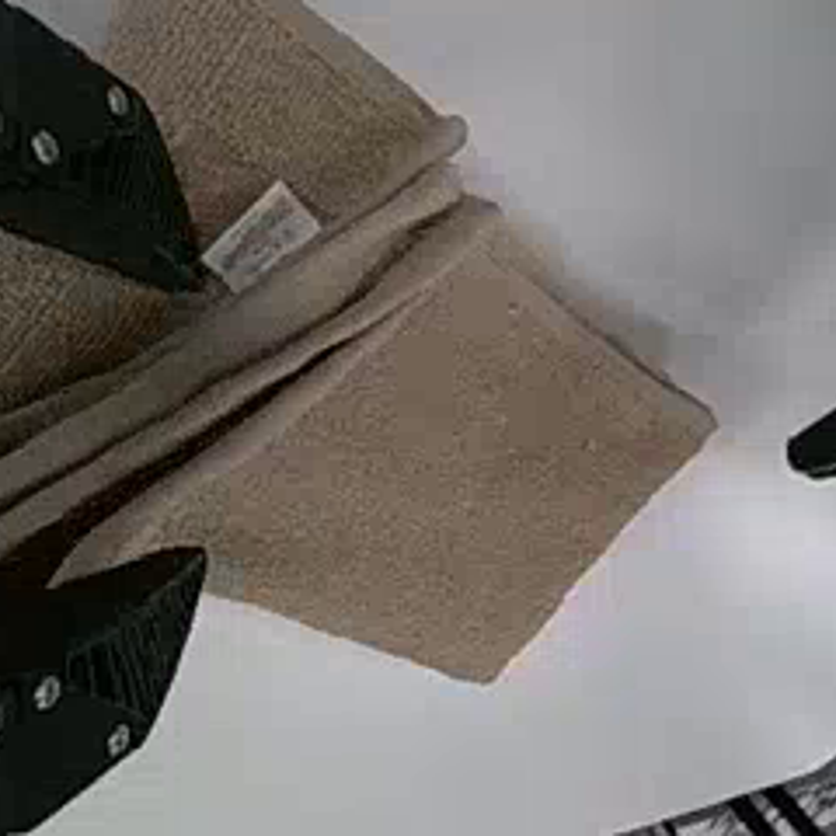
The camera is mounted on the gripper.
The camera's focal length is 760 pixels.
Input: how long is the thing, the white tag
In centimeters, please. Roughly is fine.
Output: 4 cm
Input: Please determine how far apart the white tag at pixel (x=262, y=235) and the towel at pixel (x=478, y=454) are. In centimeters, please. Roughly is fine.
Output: 13 cm
